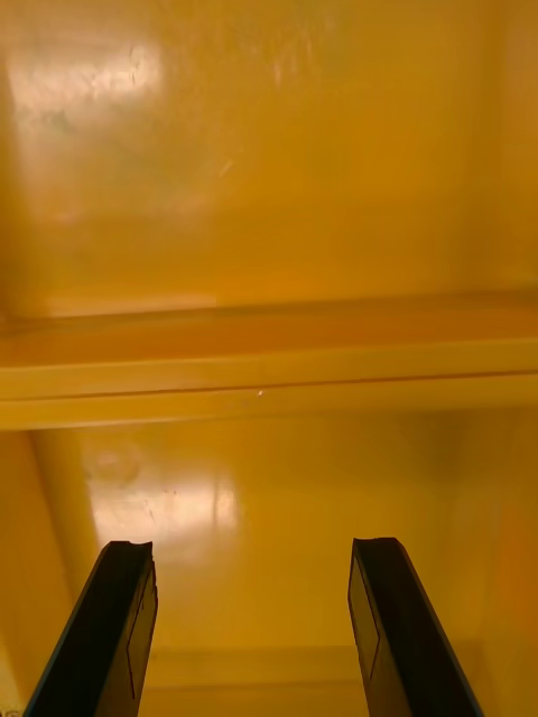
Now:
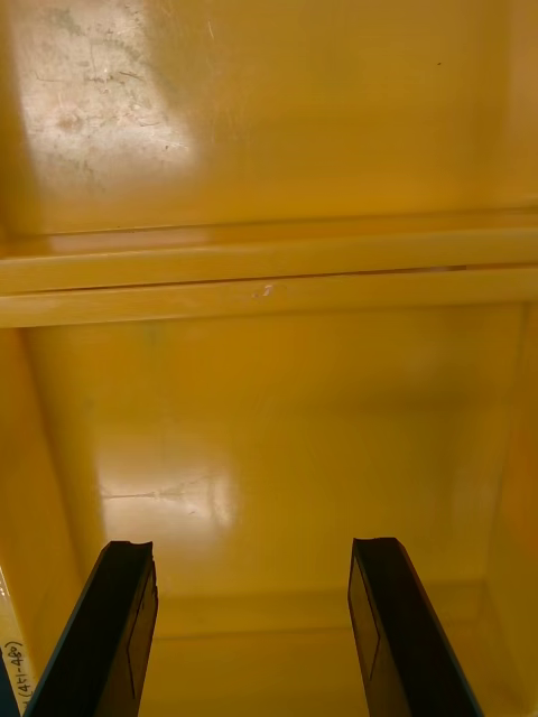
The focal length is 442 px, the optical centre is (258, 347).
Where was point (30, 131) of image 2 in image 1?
[27, 223]
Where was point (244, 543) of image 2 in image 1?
[242, 598]
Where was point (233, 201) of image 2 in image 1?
[227, 286]
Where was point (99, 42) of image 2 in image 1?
[92, 140]
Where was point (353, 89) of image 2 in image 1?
[344, 180]
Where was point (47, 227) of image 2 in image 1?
[45, 312]
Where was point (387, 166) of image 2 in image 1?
[378, 252]
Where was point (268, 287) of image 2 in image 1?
[261, 394]
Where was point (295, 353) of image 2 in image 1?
[289, 426]
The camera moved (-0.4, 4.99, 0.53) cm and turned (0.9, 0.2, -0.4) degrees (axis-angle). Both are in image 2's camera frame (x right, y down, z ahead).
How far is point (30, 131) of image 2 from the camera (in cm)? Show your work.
In image 1: (27, 223)
Lens distortion: small
Corrected for the turn = (27, 223) rotated by (-0.9, -0.2, 0.4) degrees = (27, 229)
Parallax in y = 229 − 131 = 98 px
Pixels from centre = 229 − 347 = -118 px
Depth = (focal length × move down − pixels from centre × move ahead) ÷ parallax = (442 × 4.99 − (-118) × 0.53) ÷ 98 = (2205.58 − (-62.54)) ÷ 98 = 2268.12 ÷ 98 = 23.1 cm
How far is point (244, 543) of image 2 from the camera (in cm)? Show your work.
In image 1: (242, 598)
Lens distortion: small
Corrected for the turn = (242, 598) rotated by (-0.9, -0.2, 0.4) degrees = (239, 607)
Parallax in y = 607 − 543 = 64 px
Pixels from centre = 607 − 347 = 260 px
Depth = (focal length × move down − pixels from centre × move ahead) ÷ parallax = (442 × 4.99 − 260 × 0.53) ÷ 64 = (2205.58 − 137.8) ÷ 64 = 2067.78 ÷ 64 = 32.3 cm
